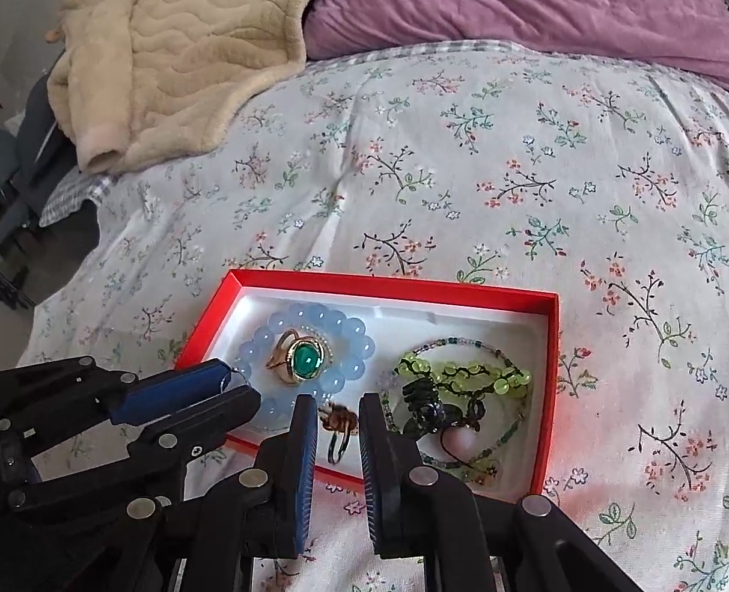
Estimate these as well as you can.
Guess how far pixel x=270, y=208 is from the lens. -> Approx. 13.0 inches
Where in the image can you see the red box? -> x=552, y=375
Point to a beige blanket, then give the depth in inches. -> x=183, y=38, 20.3 inches
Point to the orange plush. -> I can't spot any orange plush.
